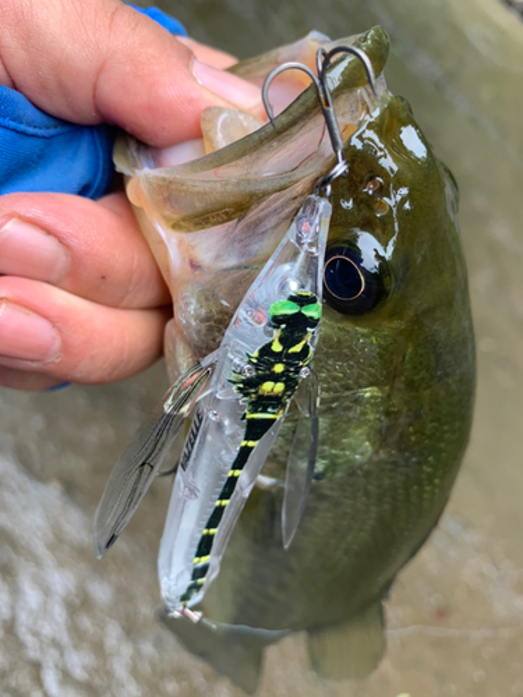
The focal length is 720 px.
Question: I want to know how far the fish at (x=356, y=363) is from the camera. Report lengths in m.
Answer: Estimated at 0.133 m.

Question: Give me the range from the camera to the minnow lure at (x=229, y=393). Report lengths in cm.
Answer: Around 12.0 cm.

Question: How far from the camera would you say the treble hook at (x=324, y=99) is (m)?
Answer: Approximately 0.108 m.

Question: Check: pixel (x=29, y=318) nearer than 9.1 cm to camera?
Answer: No

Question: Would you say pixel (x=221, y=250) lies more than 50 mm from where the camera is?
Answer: Yes

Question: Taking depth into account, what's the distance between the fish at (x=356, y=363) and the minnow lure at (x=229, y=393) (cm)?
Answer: About 2.7 cm, straight-line.

